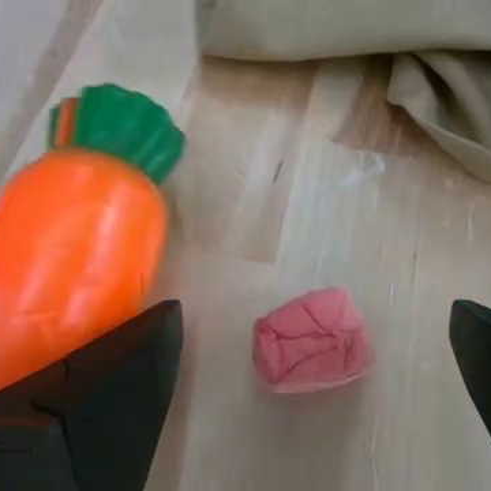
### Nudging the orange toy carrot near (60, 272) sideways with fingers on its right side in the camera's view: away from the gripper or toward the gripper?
Away from the gripper

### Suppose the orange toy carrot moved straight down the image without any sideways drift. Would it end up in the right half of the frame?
No

